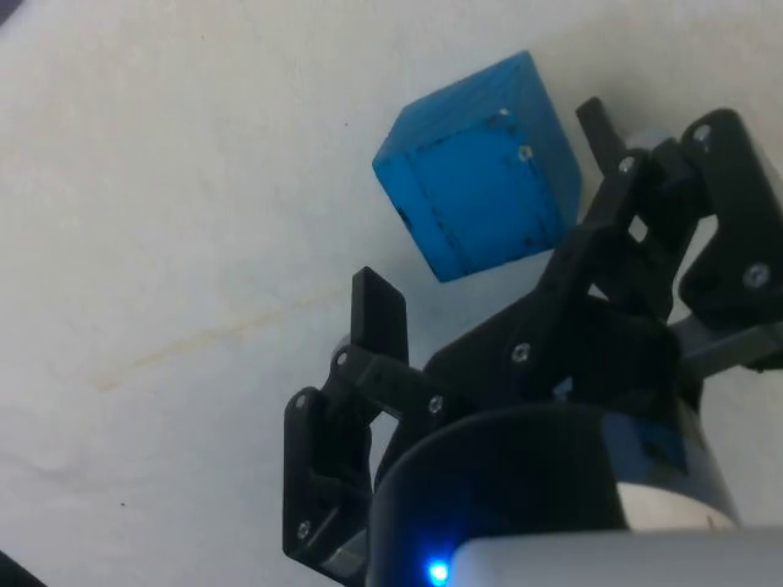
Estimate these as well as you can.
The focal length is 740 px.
Any idea how wide the blue cube is, in m? Leave out the unit. 0.065
Estimate the distance between the camera and the blue cube. (in m) Leave out the unit. 0.225
